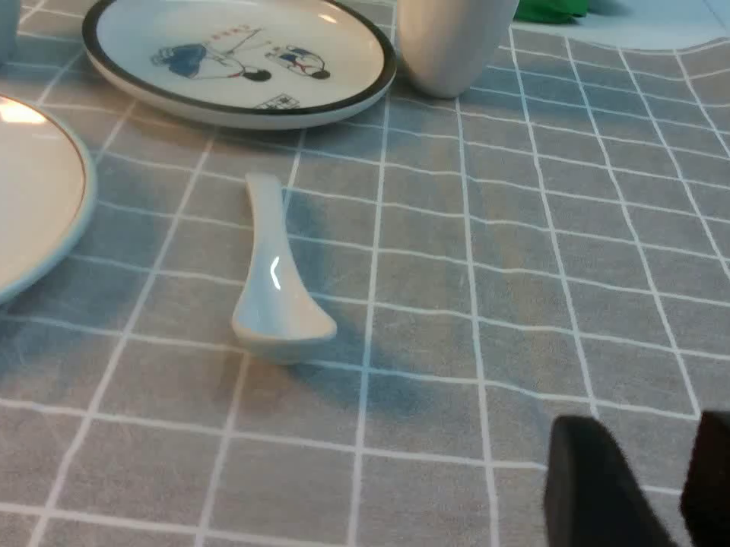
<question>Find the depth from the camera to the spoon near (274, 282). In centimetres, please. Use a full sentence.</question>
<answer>From where the picture was taken, the spoon near (274, 282) is about 28.8 cm away.</answer>
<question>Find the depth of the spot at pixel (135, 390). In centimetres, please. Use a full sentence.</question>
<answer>From where the picture was taken, the spot at pixel (135, 390) is about 25.7 cm away.</answer>
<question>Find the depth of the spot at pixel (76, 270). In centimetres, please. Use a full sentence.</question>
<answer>From where the picture was taken, the spot at pixel (76, 270) is about 29.8 cm away.</answer>
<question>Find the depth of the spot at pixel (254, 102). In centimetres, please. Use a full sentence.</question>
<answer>From where the picture was taken, the spot at pixel (254, 102) is about 41.3 cm away.</answer>
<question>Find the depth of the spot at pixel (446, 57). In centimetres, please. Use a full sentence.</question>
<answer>From where the picture was taken, the spot at pixel (446, 57) is about 43.7 cm away.</answer>
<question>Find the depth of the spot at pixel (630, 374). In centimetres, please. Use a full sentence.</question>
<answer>From where the picture was taken, the spot at pixel (630, 374) is about 30.0 cm away.</answer>
